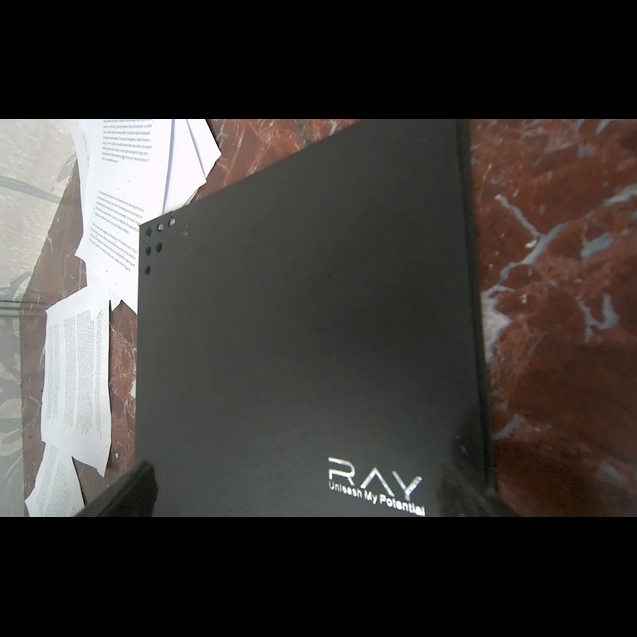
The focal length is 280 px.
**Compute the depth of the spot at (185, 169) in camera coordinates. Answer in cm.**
~21.9 centimetres.

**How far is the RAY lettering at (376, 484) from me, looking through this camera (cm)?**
~12.5 centimetres.

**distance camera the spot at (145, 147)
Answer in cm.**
~25.8 centimetres.

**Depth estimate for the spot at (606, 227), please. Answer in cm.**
~9.4 centimetres.

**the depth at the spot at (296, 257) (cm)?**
~15.0 centimetres.

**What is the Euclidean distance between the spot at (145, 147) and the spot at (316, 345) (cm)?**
~26.2 centimetres.

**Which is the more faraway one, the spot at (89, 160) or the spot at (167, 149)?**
The spot at (89, 160).

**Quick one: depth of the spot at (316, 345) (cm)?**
~14.2 centimetres.

